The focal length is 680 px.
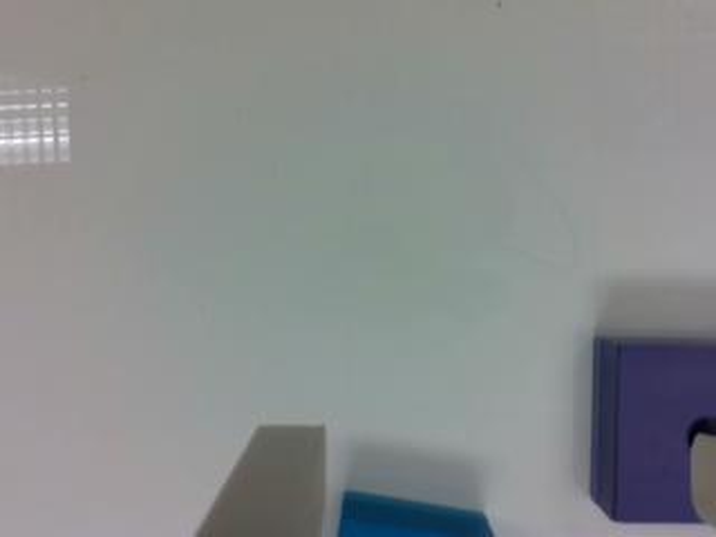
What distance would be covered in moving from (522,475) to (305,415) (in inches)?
5.43

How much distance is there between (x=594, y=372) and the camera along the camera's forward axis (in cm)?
42.0

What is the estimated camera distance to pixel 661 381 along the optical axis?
396mm

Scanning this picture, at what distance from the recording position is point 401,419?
42.1 centimetres

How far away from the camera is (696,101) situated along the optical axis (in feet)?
1.347

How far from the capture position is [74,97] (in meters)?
0.405

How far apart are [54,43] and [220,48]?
96mm

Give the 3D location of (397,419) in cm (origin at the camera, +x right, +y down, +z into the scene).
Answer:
(2.3, 9.3, 42.1)

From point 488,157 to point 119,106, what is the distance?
22.0 centimetres

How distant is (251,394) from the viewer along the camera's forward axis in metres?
0.419

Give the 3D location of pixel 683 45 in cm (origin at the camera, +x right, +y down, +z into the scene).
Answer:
(19.1, -13.1, 40.9)

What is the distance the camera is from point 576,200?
16.24 inches

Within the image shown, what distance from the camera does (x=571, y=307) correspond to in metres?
0.417

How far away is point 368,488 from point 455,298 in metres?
0.128

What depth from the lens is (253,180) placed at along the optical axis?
40.9 cm

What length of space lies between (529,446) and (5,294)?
0.328 meters

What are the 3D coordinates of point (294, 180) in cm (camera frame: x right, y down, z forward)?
(-3.9, -5.2, 40.9)

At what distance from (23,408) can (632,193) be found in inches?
15.23
